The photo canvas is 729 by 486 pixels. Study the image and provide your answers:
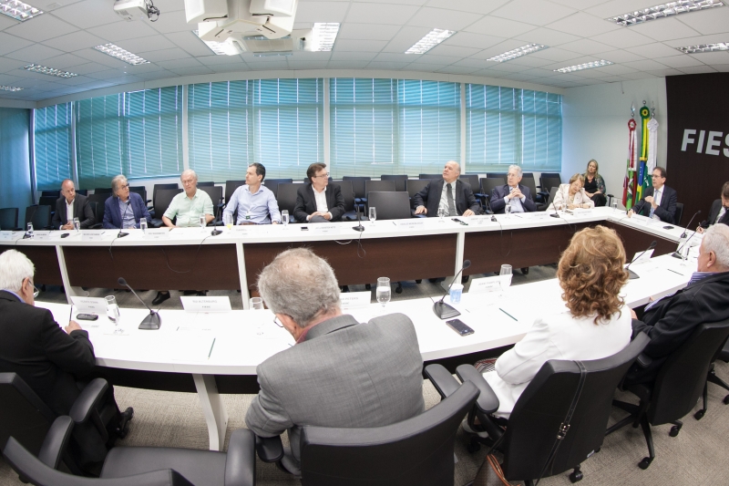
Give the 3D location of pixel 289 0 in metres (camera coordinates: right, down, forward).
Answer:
(-0.50, -1.61, 2.38)

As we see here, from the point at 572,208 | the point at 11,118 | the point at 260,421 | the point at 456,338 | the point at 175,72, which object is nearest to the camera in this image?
the point at 260,421

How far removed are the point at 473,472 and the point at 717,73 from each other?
26.0 feet

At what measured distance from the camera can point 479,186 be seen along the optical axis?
654 cm

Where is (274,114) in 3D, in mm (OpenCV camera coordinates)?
(-1804, -2582, 7199)

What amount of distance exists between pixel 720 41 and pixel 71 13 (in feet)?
24.1

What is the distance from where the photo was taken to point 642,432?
6.15 ft

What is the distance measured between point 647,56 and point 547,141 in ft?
11.5

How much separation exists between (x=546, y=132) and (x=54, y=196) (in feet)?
34.7

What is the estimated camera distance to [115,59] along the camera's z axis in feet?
17.4

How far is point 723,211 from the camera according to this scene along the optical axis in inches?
148

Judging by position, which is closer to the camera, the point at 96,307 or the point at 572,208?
the point at 96,307

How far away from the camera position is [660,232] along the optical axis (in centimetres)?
340

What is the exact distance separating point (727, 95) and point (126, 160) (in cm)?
1121

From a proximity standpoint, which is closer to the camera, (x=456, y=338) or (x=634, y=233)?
(x=456, y=338)

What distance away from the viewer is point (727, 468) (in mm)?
1664

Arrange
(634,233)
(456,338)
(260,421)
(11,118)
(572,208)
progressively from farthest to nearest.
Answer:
(11,118)
(572,208)
(634,233)
(456,338)
(260,421)

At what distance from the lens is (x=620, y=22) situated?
13.2 feet

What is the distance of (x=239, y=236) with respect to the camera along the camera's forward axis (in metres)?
3.03

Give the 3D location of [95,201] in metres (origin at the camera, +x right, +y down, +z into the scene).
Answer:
(-4.06, -0.63, 5.40)

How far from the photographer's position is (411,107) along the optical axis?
24.6ft

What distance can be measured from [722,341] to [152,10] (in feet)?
15.6
